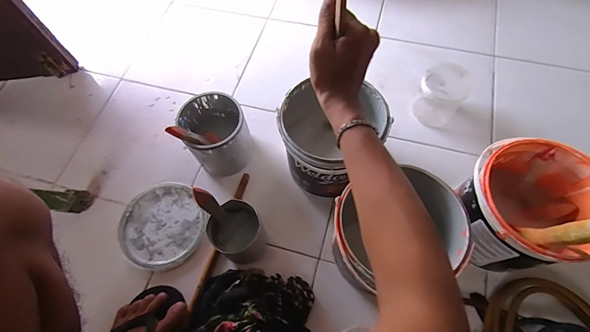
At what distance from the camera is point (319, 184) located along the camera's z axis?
58.6cm

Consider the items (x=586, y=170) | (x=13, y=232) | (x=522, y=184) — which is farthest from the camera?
(x=522, y=184)

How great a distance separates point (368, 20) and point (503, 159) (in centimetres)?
51.3

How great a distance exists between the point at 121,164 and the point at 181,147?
0.134m

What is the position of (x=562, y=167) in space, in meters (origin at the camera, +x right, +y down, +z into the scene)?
(0.415, 0.002, 0.483)

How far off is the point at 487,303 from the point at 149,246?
0.627 m

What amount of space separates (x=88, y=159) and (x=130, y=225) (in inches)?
7.97

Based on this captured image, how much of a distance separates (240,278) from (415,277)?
40.4 cm

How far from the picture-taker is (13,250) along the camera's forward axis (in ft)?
0.836

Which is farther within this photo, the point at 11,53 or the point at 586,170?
the point at 11,53

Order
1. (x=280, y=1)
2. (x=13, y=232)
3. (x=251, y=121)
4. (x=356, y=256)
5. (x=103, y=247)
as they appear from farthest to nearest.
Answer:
(x=280, y=1), (x=251, y=121), (x=103, y=247), (x=356, y=256), (x=13, y=232)

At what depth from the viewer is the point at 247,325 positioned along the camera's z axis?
522 mm

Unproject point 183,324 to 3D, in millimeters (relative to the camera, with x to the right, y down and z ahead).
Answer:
(-196, 278, 545)

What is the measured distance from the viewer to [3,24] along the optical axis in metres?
0.668

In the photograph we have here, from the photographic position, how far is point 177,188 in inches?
25.95

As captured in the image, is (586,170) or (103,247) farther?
(103,247)

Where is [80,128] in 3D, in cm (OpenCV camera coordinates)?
(-51.3, -9.1, 74.6)

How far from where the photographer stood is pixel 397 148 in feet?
2.248

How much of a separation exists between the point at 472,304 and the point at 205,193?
1.620ft

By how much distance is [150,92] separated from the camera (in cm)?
77.0

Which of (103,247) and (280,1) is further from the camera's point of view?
(280,1)

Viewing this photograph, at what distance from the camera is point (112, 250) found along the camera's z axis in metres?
0.587

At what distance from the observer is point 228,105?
2.171 feet
